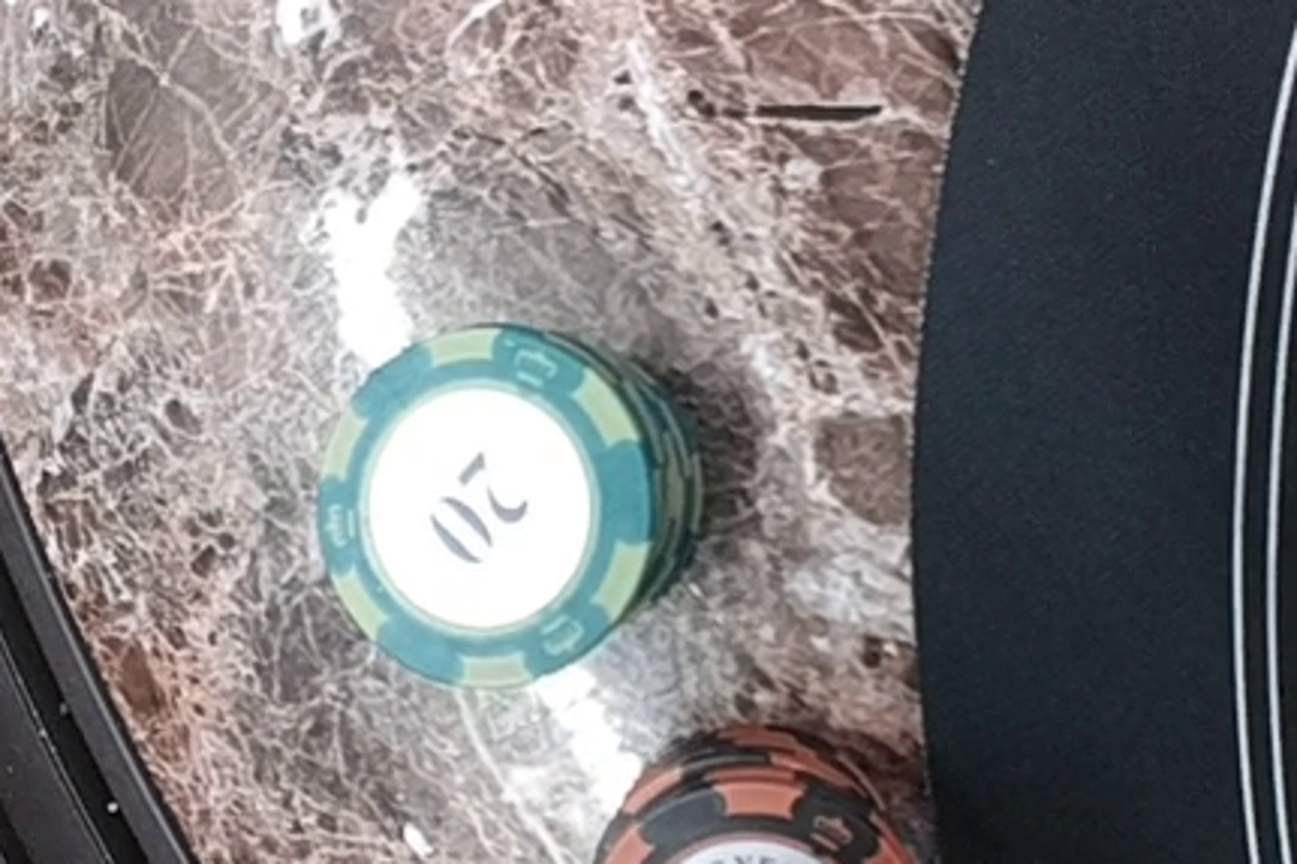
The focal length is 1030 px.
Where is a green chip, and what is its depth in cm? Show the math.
Position in the image: (492, 516)
Endpoints: (492, 329), (492, 684)
Apparent span = 684 - 329 = 355 px
Physical span ≈ 3.9 cm
Depth = focal length × physical span / apparent span = 1030 × 3.9 / 355 = 11.3 cm
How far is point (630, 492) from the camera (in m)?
0.11
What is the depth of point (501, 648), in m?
0.11
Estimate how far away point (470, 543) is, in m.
0.11
